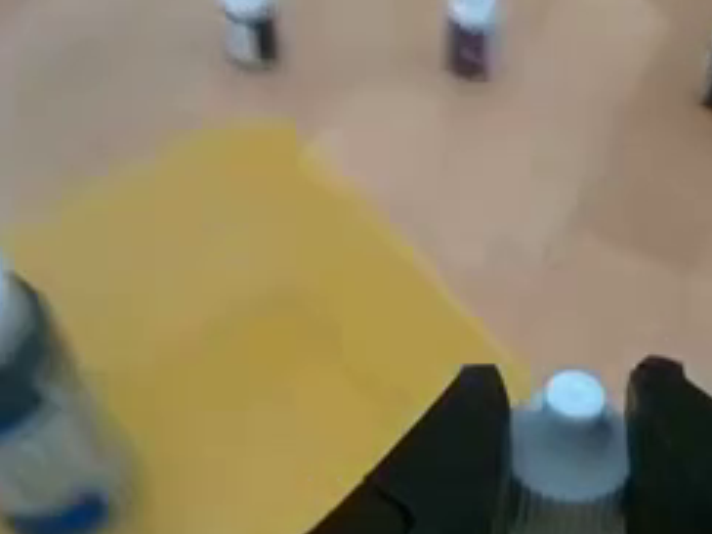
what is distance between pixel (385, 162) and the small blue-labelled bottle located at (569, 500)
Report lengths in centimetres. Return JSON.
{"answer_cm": 25.1}
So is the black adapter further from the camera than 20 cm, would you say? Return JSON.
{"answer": null}
